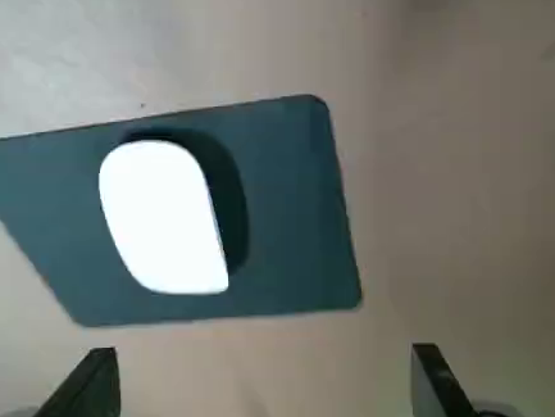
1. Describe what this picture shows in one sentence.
A white computer mouse is on a dark blue-green pad on a pale surface, with dark gripper tips showing at the bottom edge.
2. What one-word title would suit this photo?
Mouse
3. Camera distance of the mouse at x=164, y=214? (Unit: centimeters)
26.9 centimeters.
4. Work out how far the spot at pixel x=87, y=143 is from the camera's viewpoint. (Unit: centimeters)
26.5 centimeters.
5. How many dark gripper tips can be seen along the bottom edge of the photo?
There are two dark gripper tips.
